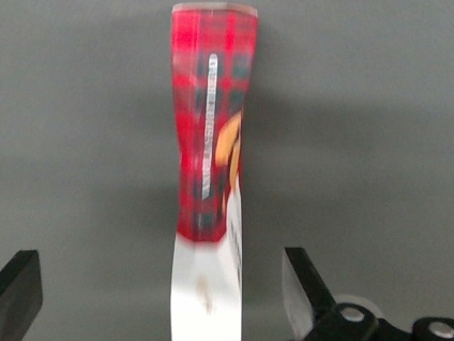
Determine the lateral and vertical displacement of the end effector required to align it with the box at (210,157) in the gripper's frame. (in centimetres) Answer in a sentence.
The sideways and vertical offset from the gripper's axis to the box at (210,157) is 2.3 centimetres right and 2.4 centimetres up.
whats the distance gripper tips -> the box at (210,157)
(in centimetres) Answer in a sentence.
From the end effector fingertips to the box at (210,157) it is 6.2 centimetres.
